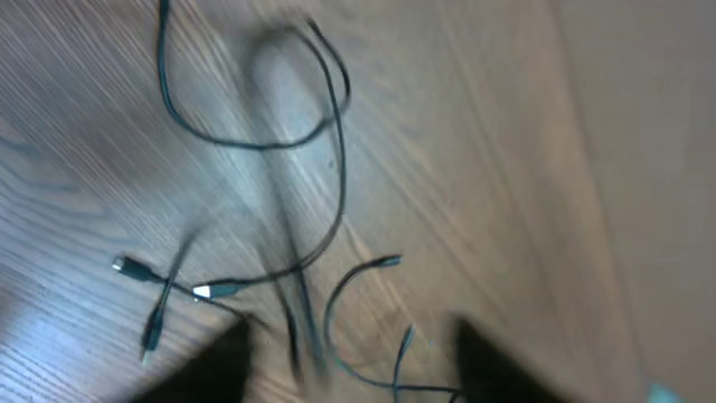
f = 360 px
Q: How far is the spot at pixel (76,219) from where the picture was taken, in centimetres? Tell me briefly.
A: The spot at pixel (76,219) is at a depth of 28.9 centimetres.
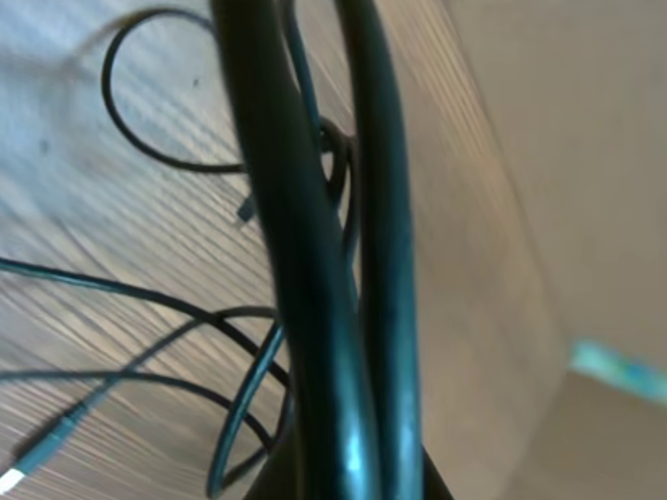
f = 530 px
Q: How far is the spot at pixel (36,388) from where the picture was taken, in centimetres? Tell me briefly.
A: The spot at pixel (36,388) is at a depth of 34.1 centimetres.
